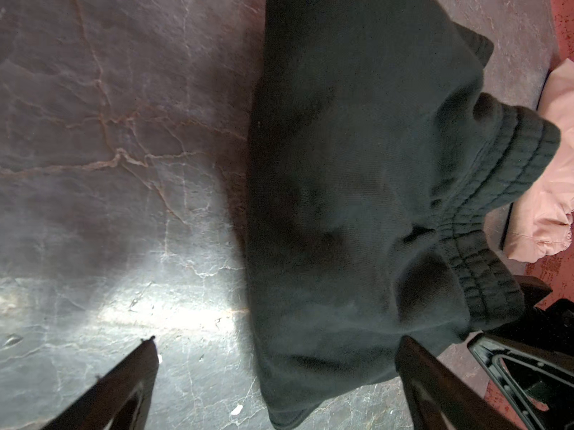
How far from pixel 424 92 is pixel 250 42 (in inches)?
3.94

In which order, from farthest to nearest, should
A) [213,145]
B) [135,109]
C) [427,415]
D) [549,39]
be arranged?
[549,39] → [213,145] → [135,109] → [427,415]

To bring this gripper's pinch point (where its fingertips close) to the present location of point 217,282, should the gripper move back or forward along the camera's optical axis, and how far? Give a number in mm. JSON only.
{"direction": "forward", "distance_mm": 61}

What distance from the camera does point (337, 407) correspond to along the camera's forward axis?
0.840ft

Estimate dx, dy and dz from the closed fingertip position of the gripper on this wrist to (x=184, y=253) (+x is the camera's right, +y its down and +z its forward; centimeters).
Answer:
(-5.6, -2.9, 4.6)

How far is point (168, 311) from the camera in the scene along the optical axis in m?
0.140

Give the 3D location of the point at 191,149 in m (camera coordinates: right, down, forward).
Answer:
(-0.054, -0.034, 0.133)

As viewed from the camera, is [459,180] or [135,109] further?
[459,180]

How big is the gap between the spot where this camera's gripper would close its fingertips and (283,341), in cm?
5.6

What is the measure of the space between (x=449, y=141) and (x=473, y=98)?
0.074 ft

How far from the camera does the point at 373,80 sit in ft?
0.369

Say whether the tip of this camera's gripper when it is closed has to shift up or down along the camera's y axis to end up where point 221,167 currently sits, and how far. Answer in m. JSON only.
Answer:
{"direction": "up", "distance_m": 0.077}

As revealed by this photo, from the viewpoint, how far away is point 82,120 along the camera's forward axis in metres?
0.105

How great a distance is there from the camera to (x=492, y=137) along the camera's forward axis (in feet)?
0.496

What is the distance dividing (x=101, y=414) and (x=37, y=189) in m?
0.091

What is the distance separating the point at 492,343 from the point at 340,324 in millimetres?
104

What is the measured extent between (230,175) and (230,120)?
3.0 cm

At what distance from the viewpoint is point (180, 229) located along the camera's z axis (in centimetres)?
13.7

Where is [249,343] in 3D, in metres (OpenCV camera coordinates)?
(-0.028, 0.089, 0.178)

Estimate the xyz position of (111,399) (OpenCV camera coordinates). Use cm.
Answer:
(-5.0, 5.0, 6.8)

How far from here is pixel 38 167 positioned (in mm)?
99

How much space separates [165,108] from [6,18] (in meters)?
0.059

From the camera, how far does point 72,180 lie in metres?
0.106

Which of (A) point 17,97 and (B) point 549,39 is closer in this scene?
(A) point 17,97

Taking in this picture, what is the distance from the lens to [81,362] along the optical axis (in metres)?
0.119

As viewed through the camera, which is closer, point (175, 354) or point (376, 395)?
point (175, 354)

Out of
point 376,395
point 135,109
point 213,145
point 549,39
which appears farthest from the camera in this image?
point 549,39
